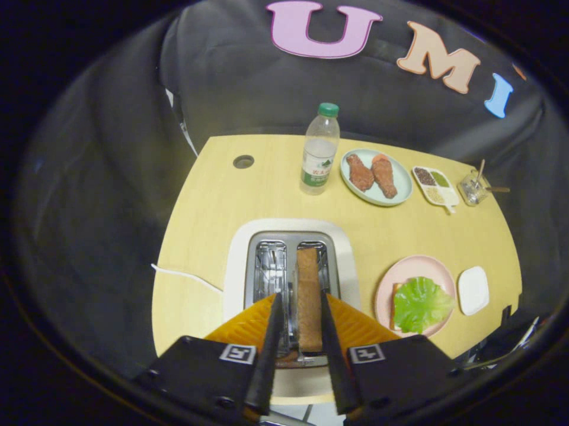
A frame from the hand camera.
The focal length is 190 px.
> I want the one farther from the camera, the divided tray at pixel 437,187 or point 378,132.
point 378,132
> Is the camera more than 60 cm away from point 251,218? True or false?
false
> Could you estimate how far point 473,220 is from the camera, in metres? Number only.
0.404
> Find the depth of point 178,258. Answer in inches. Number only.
13.7
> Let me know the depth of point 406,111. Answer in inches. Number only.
20.8
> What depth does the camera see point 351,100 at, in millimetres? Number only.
542
